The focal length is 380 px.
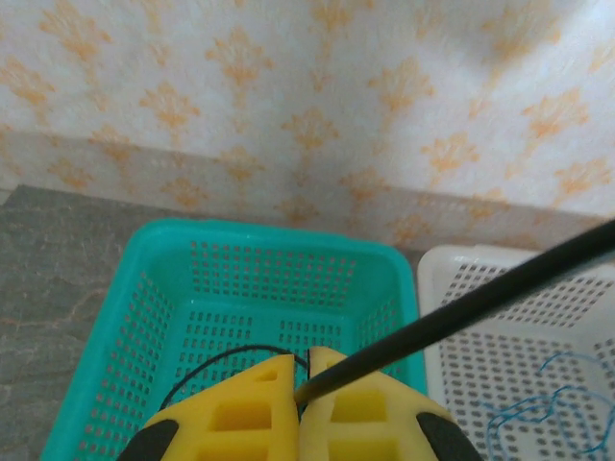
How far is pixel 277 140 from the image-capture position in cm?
39.2

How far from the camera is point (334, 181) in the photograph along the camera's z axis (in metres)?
0.428

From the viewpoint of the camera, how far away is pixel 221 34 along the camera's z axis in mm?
310

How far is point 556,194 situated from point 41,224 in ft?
1.972

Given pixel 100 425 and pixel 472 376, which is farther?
pixel 472 376

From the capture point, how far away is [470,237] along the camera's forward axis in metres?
0.480

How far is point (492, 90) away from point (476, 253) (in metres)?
0.154

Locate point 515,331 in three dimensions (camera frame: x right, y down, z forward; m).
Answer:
(0.248, 0.117, 0.438)

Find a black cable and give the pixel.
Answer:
[461, 303]

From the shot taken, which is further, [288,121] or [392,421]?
[288,121]

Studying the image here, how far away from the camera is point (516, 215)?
0.440 m

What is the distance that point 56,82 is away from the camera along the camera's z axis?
363 millimetres

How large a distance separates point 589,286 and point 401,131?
25.9 centimetres

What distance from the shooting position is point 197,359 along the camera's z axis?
0.385 m

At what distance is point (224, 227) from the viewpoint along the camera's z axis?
1.190 feet

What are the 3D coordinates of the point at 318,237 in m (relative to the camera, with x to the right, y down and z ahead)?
(0.015, 0.006, 0.367)

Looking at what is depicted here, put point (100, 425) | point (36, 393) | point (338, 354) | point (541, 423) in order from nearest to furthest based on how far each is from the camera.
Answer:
point (338, 354) → point (100, 425) → point (36, 393) → point (541, 423)

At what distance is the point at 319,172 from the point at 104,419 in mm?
301
